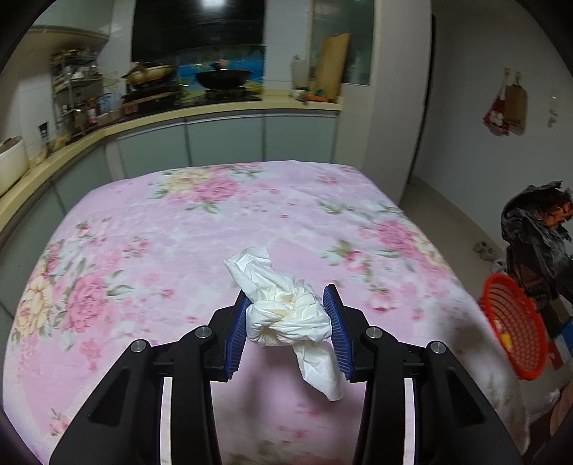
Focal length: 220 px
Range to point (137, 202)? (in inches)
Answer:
12 inches
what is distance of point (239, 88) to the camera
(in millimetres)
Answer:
1016 millimetres
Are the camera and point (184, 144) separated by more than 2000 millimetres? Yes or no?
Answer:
No
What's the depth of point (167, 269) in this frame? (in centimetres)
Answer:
22 centimetres
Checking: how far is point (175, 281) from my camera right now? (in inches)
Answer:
8 inches
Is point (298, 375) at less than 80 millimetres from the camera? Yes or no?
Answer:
No
